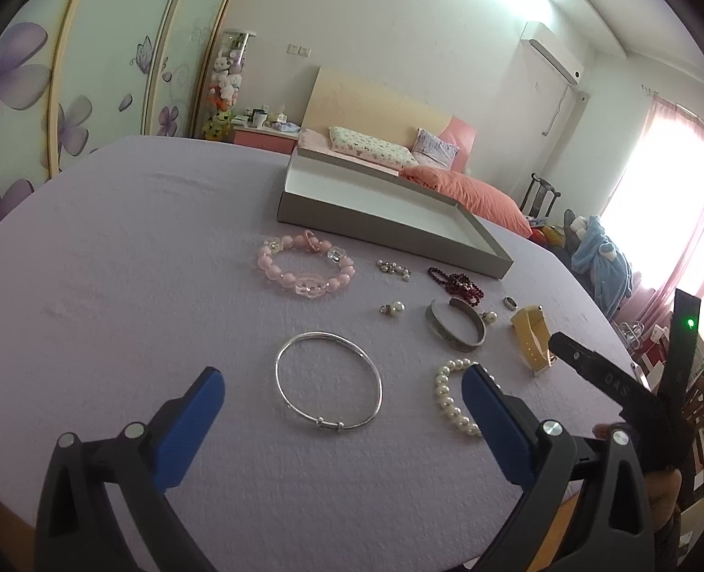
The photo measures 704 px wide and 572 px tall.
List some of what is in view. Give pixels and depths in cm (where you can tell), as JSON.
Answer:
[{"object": "loose pearl pendant", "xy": [394, 308], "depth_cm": 23.9}, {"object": "white pearl bracelet", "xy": [451, 402]}, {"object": "bench", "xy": [112, 265], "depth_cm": 16.8}, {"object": "open grey cuff", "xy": [457, 325]}, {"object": "shallow grey tray", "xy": [382, 219], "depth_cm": 30.3}, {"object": "small ring", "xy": [511, 303]}]

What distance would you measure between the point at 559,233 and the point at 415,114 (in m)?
1.57

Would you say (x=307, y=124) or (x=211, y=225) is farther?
(x=307, y=124)

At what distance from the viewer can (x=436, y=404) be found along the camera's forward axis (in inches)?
7.26

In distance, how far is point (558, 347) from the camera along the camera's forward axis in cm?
18.6

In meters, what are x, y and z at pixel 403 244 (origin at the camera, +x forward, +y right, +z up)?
(0.328, 0.060, 0.048)

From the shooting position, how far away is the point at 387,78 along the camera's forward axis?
1853 mm

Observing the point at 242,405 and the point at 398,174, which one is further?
the point at 398,174

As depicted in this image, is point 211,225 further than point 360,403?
Yes

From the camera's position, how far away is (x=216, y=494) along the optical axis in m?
0.10

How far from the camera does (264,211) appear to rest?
30.2cm

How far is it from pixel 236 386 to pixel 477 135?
287.4cm

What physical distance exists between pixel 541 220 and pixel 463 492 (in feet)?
9.30

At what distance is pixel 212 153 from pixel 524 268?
60.0 centimetres

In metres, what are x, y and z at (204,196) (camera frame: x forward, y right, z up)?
(0.285, -0.168, 0.103)

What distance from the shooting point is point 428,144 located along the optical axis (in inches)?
82.38

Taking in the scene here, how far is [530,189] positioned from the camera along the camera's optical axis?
224.3 centimetres

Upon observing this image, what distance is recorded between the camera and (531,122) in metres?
2.19
